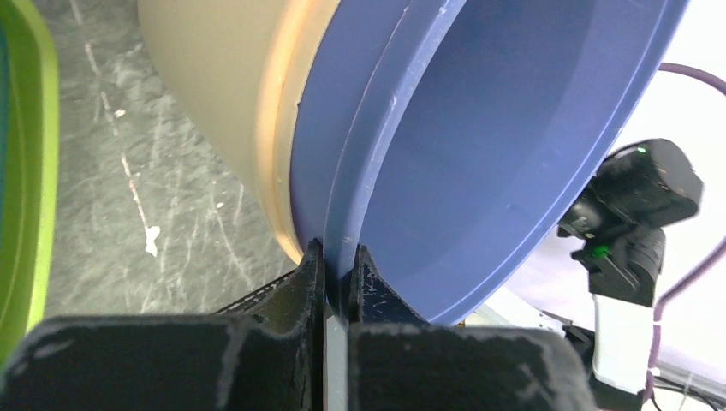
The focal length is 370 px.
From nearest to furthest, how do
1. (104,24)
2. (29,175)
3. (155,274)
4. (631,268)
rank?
(29,175) < (104,24) < (631,268) < (155,274)

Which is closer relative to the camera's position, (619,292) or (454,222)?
(454,222)

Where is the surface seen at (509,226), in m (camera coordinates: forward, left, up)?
(0.280, -0.112, -0.014)

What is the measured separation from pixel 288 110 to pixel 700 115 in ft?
2.34

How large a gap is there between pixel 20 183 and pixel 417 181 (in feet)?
0.91

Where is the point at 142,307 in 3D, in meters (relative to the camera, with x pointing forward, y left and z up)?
(0.402, 0.241, -0.110)

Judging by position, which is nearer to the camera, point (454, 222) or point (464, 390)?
point (464, 390)

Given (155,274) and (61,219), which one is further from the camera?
(155,274)

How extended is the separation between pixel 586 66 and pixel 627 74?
0.077 feet

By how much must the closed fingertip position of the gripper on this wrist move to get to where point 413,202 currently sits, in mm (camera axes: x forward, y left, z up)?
(121, -44, 21)

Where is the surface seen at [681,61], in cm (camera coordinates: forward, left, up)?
(56.2, -49.2, 22.6)

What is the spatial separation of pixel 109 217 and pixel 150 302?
0.353 feet

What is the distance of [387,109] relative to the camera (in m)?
0.10

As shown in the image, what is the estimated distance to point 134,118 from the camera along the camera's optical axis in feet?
1.18

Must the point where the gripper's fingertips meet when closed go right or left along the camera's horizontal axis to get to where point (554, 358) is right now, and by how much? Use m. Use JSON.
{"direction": "right", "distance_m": 0.023}

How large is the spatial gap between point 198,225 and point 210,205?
0.03 m

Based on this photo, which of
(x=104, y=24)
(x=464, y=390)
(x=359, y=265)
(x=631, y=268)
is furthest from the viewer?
(x=631, y=268)

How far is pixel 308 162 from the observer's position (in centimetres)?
12.9

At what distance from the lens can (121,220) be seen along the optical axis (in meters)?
0.37

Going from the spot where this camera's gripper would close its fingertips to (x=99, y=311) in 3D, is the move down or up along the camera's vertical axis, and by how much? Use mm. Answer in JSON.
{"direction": "down", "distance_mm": 87}

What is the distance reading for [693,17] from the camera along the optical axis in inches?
21.30

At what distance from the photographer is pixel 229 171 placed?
1.474ft

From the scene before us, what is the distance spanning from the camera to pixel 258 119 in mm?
137

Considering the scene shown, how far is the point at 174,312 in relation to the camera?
429mm

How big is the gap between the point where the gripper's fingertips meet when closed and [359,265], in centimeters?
3.6

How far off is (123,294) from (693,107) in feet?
2.71

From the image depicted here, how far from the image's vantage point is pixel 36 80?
24.4 cm
